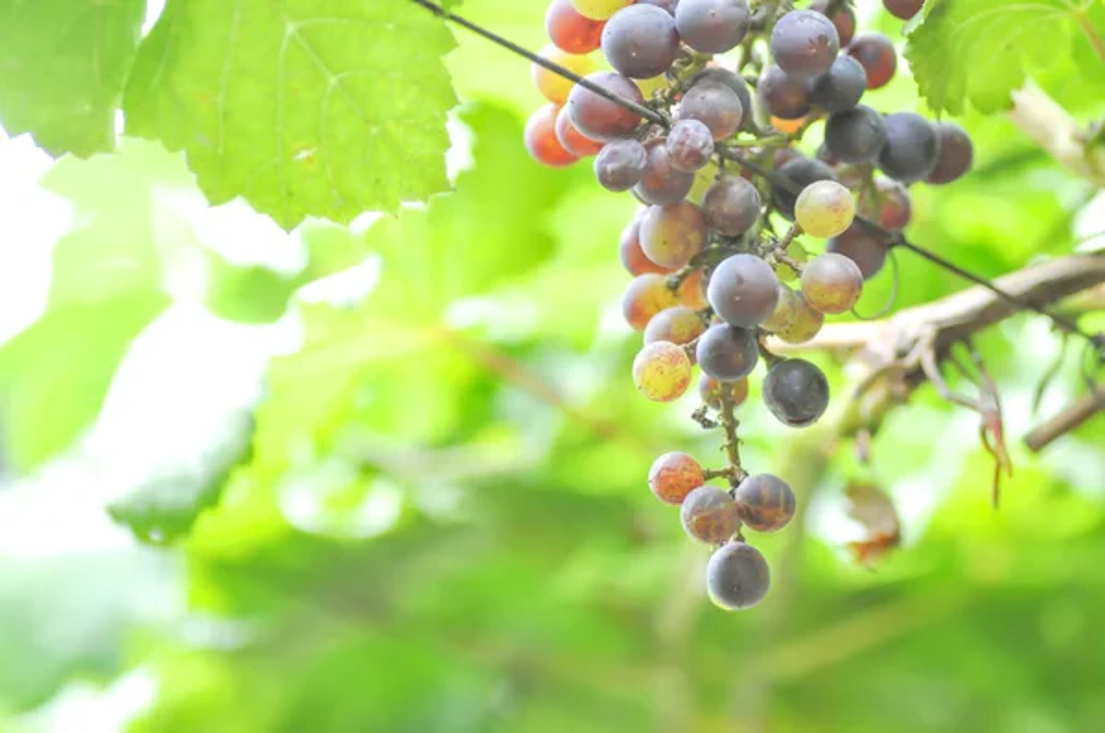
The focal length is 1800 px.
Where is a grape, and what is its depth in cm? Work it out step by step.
Pixel: (603, 109)
Edge pixels: (568, 111), (643, 102)
Apparent size = sqrt((643 - 568)^2 + (111 - 102)^2) = 76 px
True size: about 1.8 cm
Distance = focal length * true size / apparent size = 1800 * 1.8 / 76 = 42.6 cm
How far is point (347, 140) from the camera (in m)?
0.489
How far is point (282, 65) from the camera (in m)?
0.486
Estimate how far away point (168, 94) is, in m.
0.492
